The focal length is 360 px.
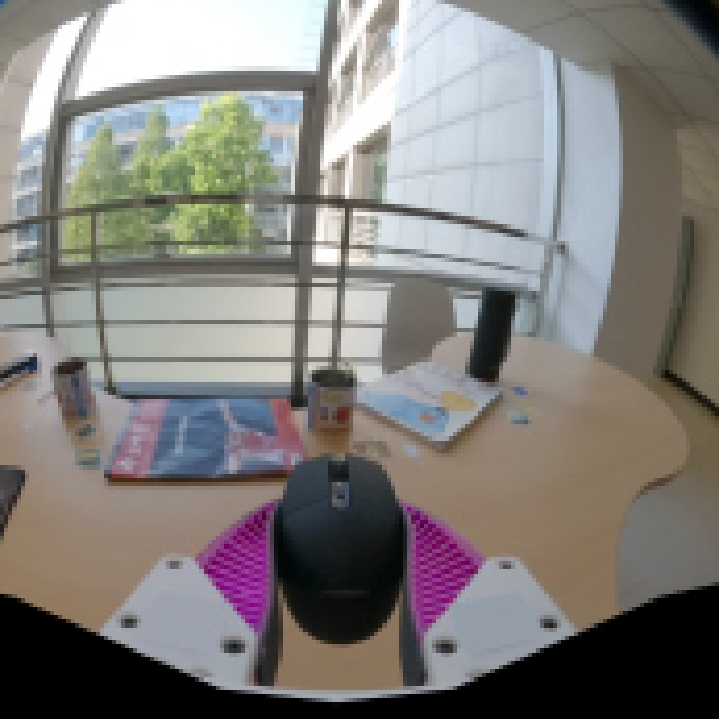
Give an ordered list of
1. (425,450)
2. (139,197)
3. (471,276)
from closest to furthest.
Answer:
(425,450)
(139,197)
(471,276)

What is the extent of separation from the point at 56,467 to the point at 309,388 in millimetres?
404

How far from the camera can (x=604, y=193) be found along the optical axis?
1538mm

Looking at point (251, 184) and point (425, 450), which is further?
point (251, 184)

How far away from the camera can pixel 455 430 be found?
0.58 meters

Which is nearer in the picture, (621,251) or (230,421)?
(230,421)

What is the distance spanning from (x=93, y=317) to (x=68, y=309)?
19.7cm

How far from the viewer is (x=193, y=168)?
150.9 cm

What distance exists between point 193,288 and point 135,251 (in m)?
0.39

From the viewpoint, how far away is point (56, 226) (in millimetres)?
1380

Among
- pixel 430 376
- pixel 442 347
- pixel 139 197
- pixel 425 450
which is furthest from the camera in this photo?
pixel 139 197

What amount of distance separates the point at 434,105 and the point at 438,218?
263.1 centimetres

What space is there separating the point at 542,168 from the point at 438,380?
215.3cm

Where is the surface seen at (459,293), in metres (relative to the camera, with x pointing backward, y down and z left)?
(-2.034, -0.387, -0.579)

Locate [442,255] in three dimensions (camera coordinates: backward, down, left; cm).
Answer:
(-188.5, -56.4, -45.4)

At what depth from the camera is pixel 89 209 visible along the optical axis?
4.359ft

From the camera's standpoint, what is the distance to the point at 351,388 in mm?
527

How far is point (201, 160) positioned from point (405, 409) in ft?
5.42

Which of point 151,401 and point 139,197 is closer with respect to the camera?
point 151,401

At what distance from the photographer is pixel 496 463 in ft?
1.70

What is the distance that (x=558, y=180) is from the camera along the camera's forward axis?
186.9 centimetres

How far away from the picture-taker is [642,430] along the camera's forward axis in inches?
25.75

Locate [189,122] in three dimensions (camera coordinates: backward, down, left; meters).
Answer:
(-1.411, -1.233, 0.846)
